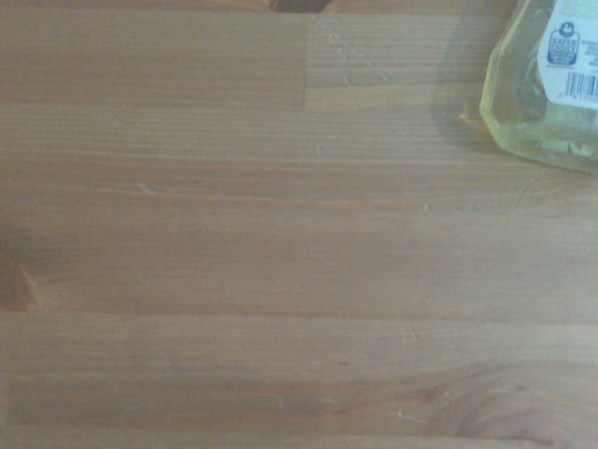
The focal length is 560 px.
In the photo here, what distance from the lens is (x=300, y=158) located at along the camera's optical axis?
25.4cm

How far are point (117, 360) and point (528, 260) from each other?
18.2cm

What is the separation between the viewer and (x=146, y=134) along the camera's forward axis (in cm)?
25.6

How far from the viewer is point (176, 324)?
244mm

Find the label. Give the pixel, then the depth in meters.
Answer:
(547, 79), 0.228 meters

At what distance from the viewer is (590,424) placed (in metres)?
0.236

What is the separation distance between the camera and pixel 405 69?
10.23 inches

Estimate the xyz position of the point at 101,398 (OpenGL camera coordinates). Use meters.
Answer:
(-0.082, -0.070, -0.239)

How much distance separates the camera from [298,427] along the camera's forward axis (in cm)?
23.7

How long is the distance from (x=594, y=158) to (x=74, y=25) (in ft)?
0.778

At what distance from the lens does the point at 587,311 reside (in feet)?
0.798

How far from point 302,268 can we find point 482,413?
0.096m

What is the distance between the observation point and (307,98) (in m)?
0.258

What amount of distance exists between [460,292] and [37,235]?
186 millimetres

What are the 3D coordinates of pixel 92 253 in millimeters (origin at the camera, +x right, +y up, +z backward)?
(-89, -10, -249)
